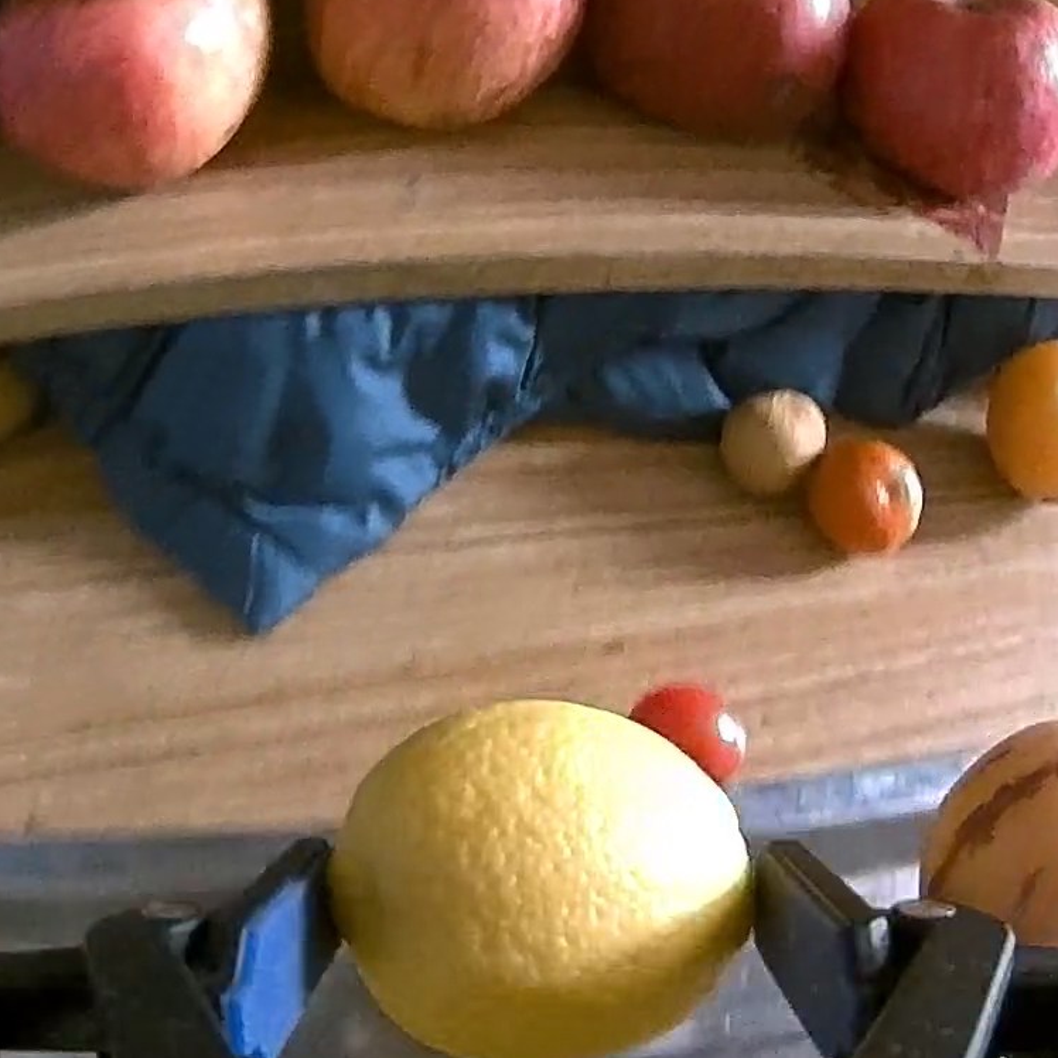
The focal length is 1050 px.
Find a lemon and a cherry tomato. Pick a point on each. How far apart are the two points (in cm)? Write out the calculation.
Lemon: at (541, 876), depth ≈ 12.4 cm
Cherry tomato: at (698, 710), depth ≈ 21.7 cm
Offset in the image plane ≈ 3.4 cm
Depth offset = 21.7 - 12.4 = 9.3 cm
Distance = sqrt(offset in the image plane^2 + depth offset^2) = sqrt(3.4^2 + 9.3^2) = 9.9 cm
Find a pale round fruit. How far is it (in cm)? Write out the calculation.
Position in the image: (768, 442)
Edges: (732, 409), (806, 468)
Apparent span = sqrt((806 - 732)^2 + (468 - 409)^2) = 95 px
Physical span ≈ 2.4 cm
Depth = focal length * physical span / apparent span = 1050 * 2.4 / 95 = 26.5 cm
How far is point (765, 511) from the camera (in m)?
0.274
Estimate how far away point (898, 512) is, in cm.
25.4
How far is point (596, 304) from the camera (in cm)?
24.1
